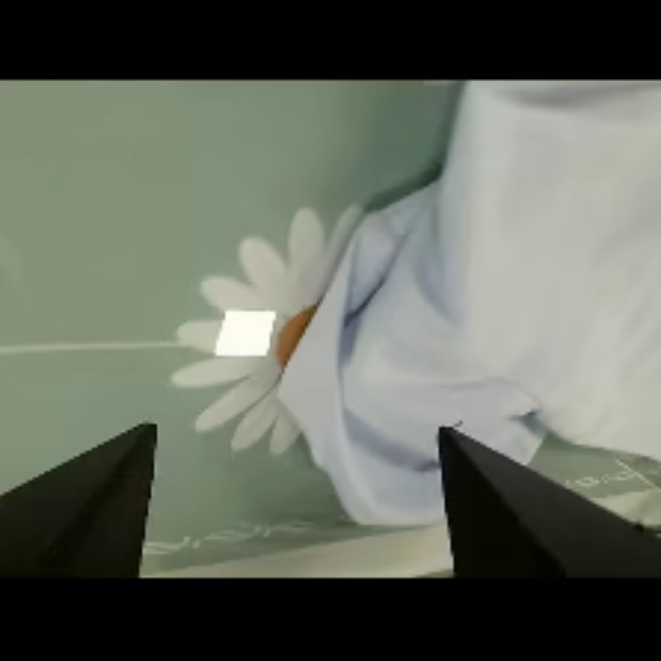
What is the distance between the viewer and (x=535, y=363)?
37.2 cm

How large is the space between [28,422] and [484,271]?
20.0cm

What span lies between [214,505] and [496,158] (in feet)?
0.65

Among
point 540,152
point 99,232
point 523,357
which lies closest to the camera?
point 99,232

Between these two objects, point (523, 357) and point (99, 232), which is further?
point (523, 357)

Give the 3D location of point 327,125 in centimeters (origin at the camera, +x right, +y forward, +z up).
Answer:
(-0.1, 25.1, 7.2)

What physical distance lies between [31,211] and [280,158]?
0.08 meters

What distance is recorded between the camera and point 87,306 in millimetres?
246

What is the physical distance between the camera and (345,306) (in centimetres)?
29.6

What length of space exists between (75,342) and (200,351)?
47mm

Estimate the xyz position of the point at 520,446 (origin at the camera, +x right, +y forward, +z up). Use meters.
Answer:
(0.108, 0.408, -0.066)

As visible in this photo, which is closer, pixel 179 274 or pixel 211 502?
pixel 179 274

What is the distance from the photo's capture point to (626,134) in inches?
12.39

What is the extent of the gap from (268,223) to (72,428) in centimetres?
10.8

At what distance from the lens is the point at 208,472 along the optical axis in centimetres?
31.6

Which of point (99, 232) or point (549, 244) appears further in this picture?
point (549, 244)

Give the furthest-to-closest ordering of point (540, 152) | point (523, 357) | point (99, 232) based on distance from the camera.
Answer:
point (523, 357)
point (540, 152)
point (99, 232)

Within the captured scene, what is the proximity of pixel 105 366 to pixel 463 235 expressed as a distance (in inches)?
6.14

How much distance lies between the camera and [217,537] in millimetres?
343

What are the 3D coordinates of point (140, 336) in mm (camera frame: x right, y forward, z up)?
(-70, 261, -2)

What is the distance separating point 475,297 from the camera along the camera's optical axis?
0.33 meters

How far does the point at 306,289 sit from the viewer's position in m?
0.28

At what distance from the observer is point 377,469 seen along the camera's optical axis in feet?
1.19
